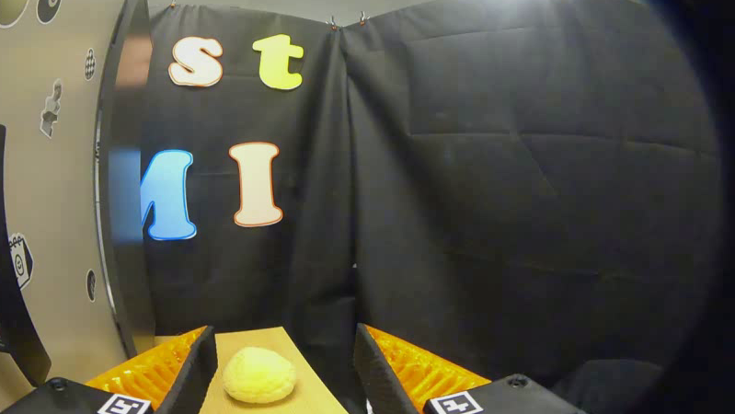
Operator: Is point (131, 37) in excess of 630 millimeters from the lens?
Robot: No
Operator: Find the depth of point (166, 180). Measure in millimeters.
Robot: ~679 millimeters
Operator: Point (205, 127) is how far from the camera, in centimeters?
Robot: ~75.9 centimeters
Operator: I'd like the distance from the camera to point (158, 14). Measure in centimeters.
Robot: ~59.4 centimeters
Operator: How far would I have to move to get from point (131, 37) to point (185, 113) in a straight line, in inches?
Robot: ~19.7 inches
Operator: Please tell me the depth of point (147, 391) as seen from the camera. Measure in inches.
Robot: ~2.2 inches
